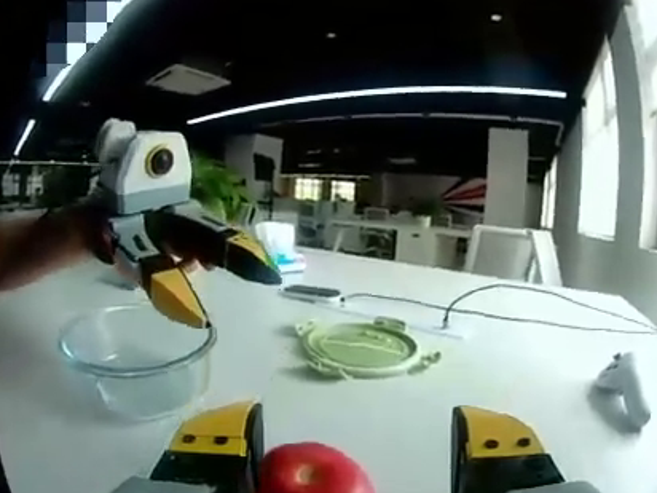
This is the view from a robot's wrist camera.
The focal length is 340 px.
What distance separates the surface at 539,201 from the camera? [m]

5.005 meters

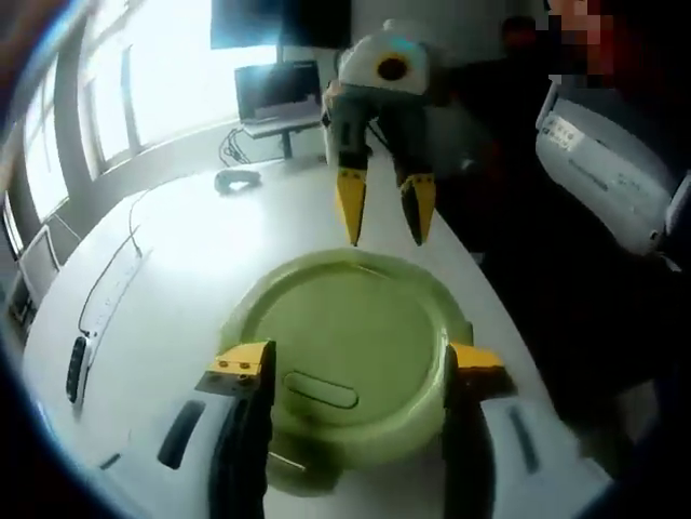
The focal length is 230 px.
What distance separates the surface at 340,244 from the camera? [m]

0.331 meters

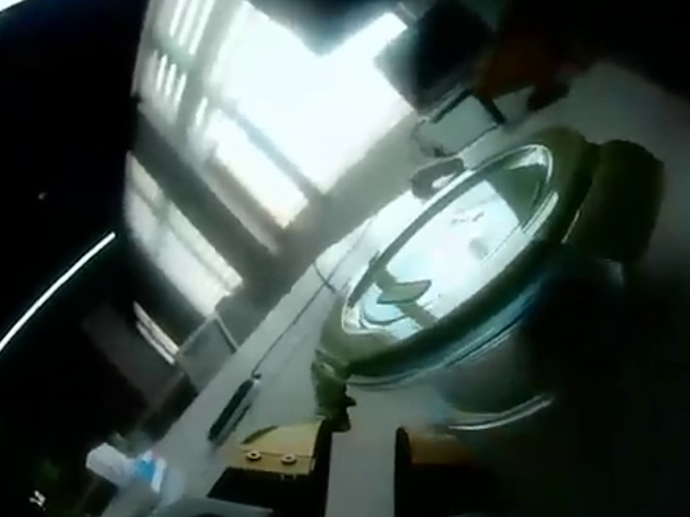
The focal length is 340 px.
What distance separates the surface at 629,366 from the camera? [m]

0.093 meters

